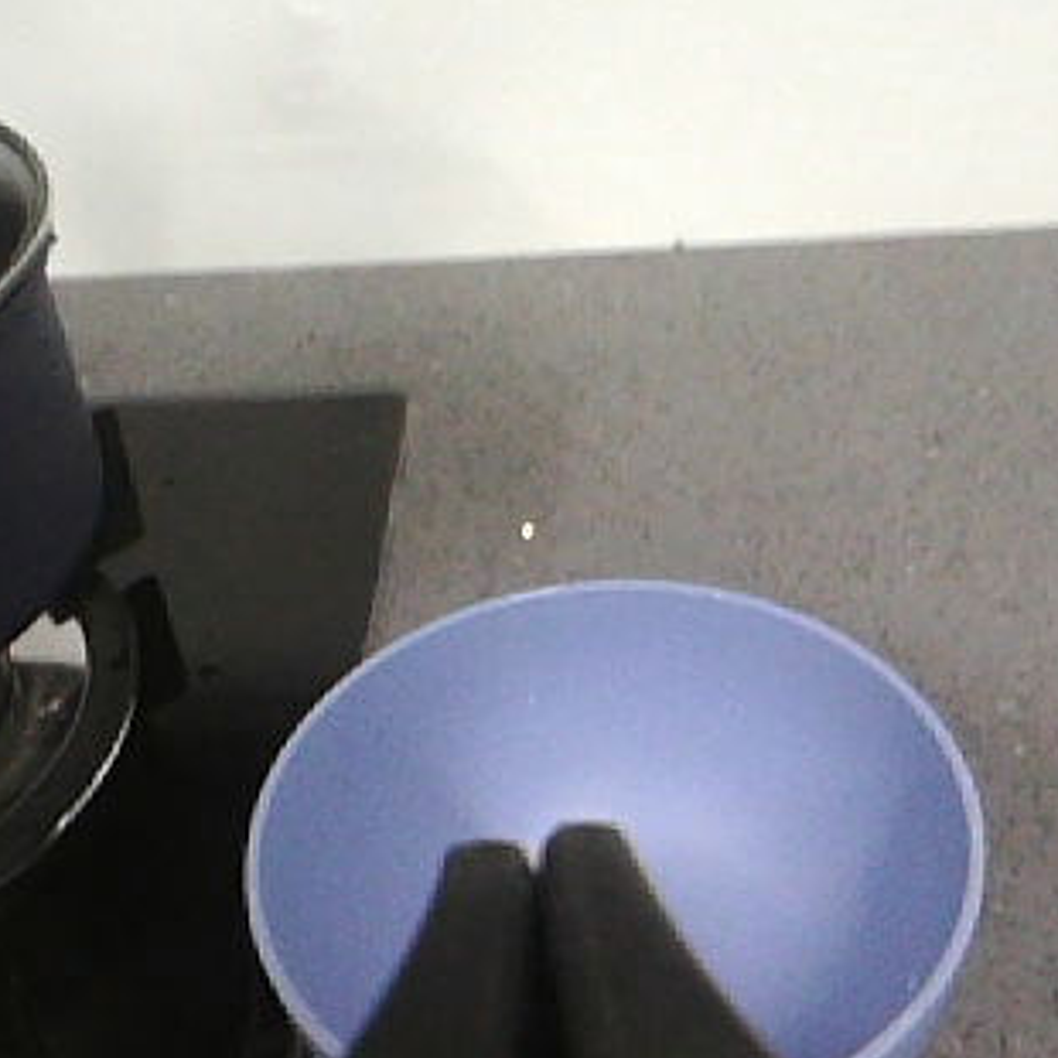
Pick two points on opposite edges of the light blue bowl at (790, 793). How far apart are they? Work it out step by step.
True size ≈ 15.0 cm
Edges: (264, 790), (981, 884)
Apparent size = √((981 − 264)² + (884 − 790)²) = 723 px
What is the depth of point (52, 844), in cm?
43.7
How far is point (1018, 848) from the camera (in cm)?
42.4
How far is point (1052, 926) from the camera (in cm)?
40.4
